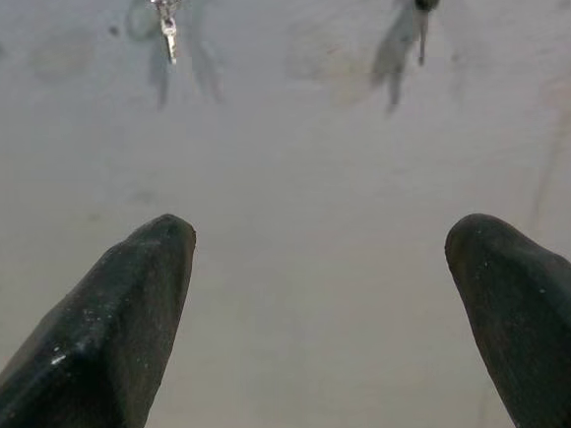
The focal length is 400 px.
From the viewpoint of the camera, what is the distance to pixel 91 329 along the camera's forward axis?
2.35 inches

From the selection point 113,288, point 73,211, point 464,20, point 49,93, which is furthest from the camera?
point 73,211

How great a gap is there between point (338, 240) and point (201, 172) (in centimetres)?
17.0

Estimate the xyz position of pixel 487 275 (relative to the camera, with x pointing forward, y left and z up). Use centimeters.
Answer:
(8.4, -4.2, -1.3)

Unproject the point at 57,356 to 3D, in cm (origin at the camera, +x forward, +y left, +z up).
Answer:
(5.6, 3.2, -2.0)

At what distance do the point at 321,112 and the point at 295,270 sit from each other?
199 millimetres

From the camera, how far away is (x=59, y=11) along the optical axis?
351 mm

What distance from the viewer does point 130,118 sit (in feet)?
1.316

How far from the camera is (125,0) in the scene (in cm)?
33.9

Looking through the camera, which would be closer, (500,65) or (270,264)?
(500,65)

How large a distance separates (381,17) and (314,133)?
11.6 cm

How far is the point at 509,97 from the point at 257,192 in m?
0.256

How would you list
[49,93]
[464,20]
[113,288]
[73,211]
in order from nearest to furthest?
1. [113,288]
2. [464,20]
3. [49,93]
4. [73,211]

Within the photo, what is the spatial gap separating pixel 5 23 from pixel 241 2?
0.220m

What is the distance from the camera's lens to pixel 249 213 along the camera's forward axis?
45.0 cm

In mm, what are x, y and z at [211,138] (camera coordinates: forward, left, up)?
(404, 75, 77)

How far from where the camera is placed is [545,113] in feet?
1.175

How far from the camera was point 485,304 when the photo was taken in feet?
0.279

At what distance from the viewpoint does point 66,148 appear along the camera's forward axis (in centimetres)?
43.0

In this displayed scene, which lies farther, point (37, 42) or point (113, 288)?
point (37, 42)

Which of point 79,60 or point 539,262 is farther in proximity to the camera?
point 79,60

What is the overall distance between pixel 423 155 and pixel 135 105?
288 millimetres

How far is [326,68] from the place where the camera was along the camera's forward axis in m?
0.356
